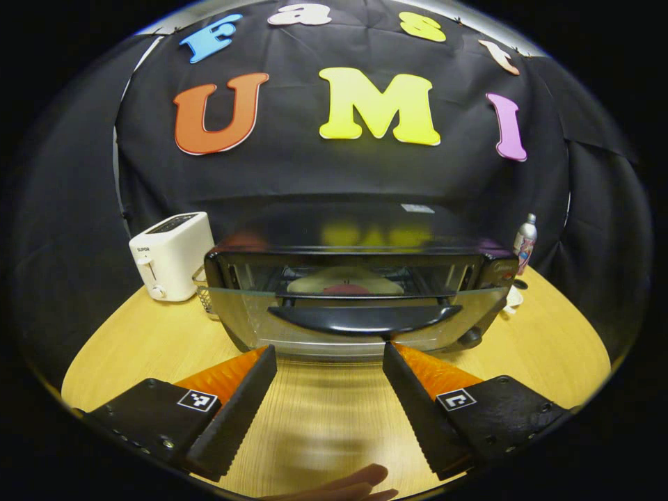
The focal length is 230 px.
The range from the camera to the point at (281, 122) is 47.1 centimeters.
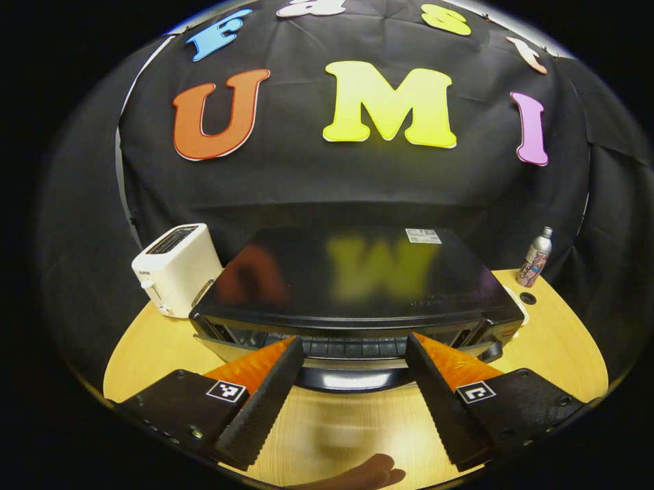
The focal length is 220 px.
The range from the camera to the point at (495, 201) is 44.9 centimeters.
